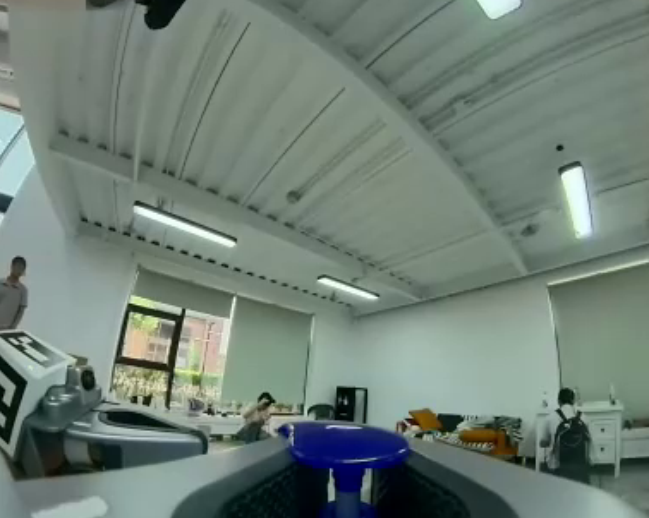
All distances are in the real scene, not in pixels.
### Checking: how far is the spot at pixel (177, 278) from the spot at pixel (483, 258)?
Around 4962 millimeters.

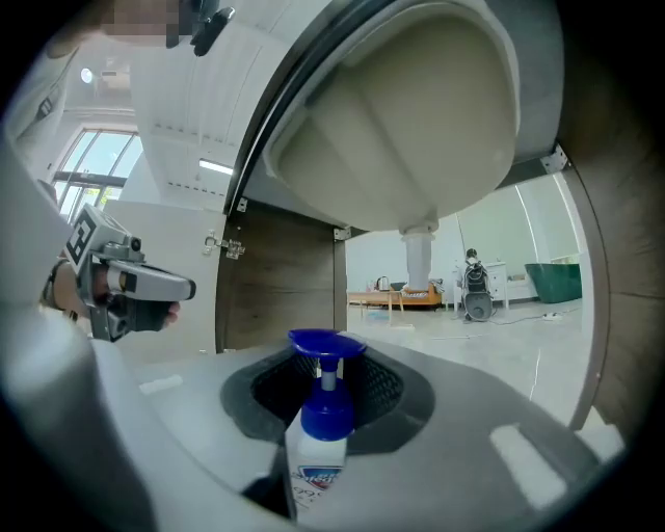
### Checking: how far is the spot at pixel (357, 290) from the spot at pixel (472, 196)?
Around 4937 millimeters.

